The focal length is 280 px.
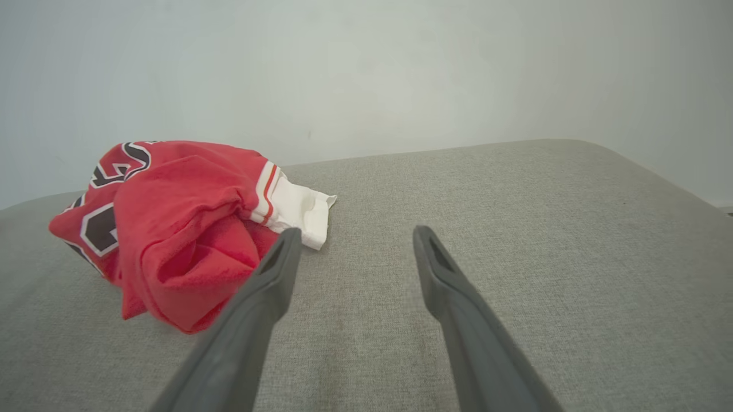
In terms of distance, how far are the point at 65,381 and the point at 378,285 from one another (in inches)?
8.58

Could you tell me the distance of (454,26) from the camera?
461 millimetres

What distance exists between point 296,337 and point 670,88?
770 millimetres

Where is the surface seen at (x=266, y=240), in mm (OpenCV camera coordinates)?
(-79, 9, 215)

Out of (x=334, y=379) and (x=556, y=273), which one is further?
(x=556, y=273)

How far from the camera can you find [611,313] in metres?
0.170

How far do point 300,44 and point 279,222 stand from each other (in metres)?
0.413

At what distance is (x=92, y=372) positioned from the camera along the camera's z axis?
17.1cm

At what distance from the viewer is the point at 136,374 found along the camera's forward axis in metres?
0.168

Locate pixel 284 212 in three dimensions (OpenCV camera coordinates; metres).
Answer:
(-0.070, -0.014, 0.230)

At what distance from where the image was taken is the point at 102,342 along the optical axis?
0.616 ft

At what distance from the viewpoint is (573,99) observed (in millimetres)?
518

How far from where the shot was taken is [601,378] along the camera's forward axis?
143 mm

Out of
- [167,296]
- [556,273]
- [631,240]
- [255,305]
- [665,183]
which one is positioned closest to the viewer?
[255,305]

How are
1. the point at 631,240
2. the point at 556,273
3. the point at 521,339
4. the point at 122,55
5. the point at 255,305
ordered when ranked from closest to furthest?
the point at 255,305
the point at 521,339
the point at 556,273
the point at 631,240
the point at 122,55

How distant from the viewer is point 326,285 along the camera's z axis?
0.207 m

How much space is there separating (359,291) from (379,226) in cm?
7.6

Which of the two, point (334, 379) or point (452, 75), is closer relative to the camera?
point (334, 379)

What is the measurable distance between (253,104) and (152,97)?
20.0cm

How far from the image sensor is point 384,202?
29.0cm

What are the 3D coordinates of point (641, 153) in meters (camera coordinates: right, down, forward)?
(0.572, -0.158, 0.566)

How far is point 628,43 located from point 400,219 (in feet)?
1.849

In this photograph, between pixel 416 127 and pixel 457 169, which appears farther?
pixel 416 127
